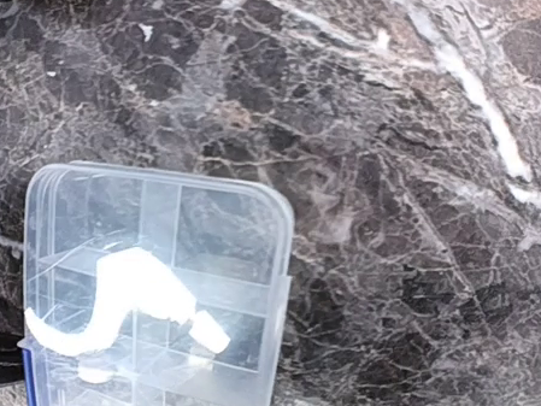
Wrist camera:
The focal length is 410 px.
(1) Give me the range from the camera to point (380, 29). Report lengths in cm. Say it as you would aloud.
Solution: Nine centimetres
(2) Give me the depth of point (76, 215). Report lengths in cm. Say it as you would aloud.
Solution: Eleven centimetres
(3) Which is more close to camera, point (103, 382) or point (537, 178)?
Solution: Point (537, 178)
(4) Compute the depth of point (331, 51) in camera coordinates. Report lengths in cm. Say it as you would aloud.
Solution: Ten centimetres
(5) what is distance of point (445, 1) to the camera
Report lengths in cm. Say it as you would aloud.
Solution: Nine centimetres
(6) Estimate the real-world distance between point (380, 29) and point (358, 369). Report lengths in cm. Say it as you would aloud.
Solution: Nine centimetres
(7) Length of the straight line joining point (445, 1) and point (103, 382)? Report lengths in cm. Say it as you would aloud.
Solution: Fifteen centimetres
(8) How far off is point (358, 369) from whoever took this picture? Report lengths in cm. Say it as you would aloud.
Solution: Ten centimetres
